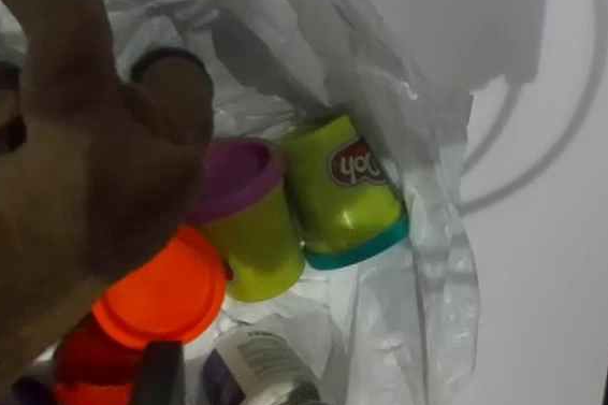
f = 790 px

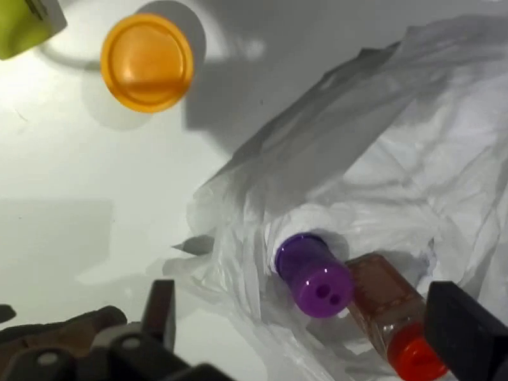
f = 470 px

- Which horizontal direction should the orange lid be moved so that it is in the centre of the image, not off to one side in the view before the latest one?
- Right
